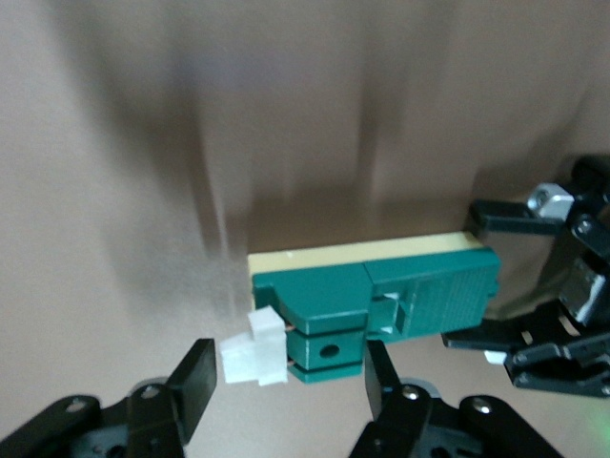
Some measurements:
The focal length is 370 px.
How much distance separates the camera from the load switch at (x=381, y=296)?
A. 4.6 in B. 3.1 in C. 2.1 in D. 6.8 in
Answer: D
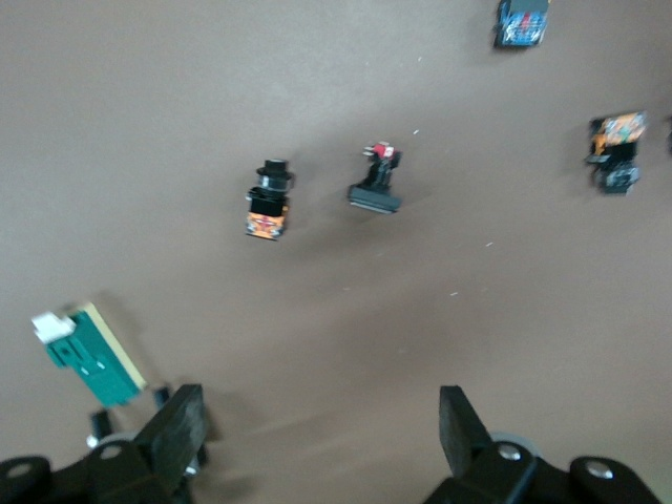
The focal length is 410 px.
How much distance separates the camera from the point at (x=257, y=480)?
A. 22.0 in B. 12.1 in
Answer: A
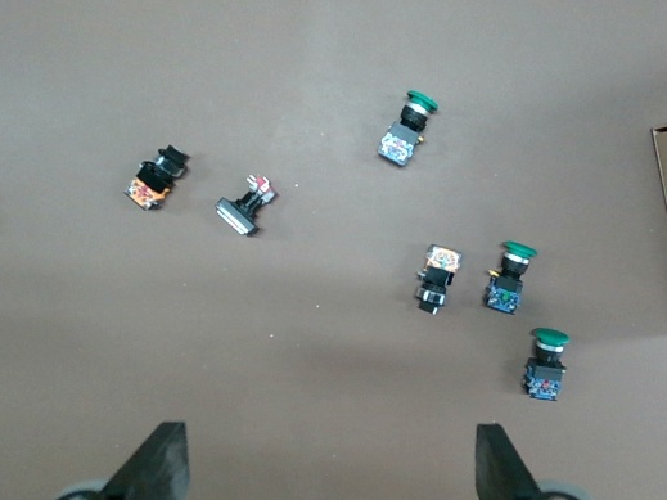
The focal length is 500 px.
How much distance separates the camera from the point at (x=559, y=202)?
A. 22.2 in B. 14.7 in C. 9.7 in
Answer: A
